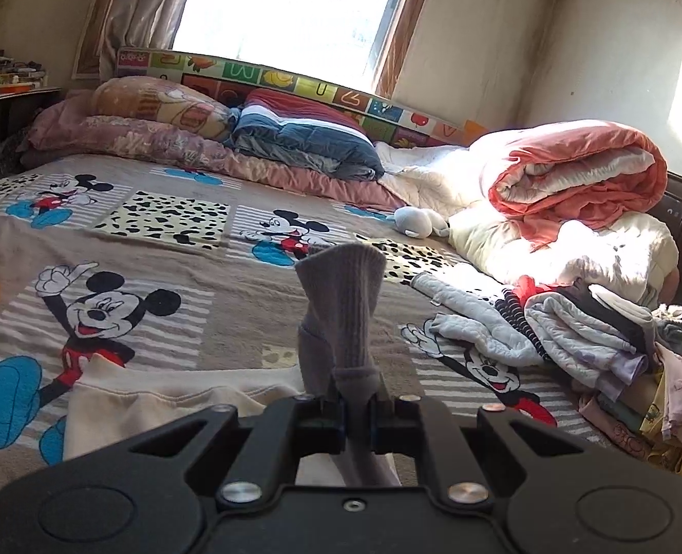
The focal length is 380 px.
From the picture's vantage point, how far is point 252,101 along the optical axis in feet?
4.569

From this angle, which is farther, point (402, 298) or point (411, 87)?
point (411, 87)

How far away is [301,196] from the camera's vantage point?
1.224 meters

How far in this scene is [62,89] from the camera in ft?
4.345

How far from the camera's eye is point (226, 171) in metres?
1.203

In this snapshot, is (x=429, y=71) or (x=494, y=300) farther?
(x=429, y=71)

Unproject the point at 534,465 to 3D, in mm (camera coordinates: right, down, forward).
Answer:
(38, 37, 61)

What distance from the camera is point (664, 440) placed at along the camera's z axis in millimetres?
383

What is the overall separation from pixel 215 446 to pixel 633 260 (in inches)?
36.10

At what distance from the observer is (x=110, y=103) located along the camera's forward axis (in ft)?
3.689

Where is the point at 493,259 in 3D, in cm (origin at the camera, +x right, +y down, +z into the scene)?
(41.5, -5.2, 98.9)

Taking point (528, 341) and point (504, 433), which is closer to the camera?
point (504, 433)

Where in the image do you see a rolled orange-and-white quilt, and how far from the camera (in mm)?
(574,171), 861 mm

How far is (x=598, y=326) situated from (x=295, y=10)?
1727 mm

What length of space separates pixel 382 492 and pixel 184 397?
34.5 centimetres

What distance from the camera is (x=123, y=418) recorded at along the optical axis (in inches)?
11.90

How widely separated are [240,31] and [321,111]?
0.569 m

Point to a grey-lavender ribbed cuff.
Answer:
(343, 310)

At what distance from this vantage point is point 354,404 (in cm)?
11.3
